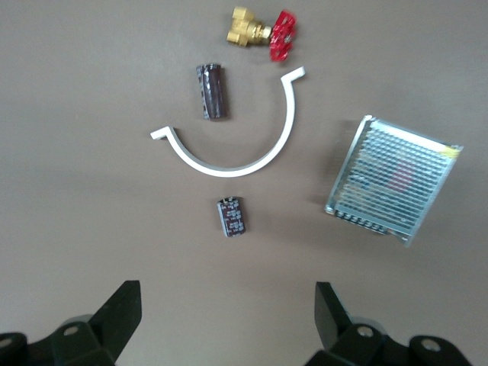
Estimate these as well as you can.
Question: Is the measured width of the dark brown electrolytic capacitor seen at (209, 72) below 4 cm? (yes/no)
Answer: Yes.

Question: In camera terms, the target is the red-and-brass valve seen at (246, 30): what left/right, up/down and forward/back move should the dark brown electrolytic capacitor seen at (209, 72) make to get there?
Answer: Right: 4 cm, up: 4 cm, back: 1 cm.

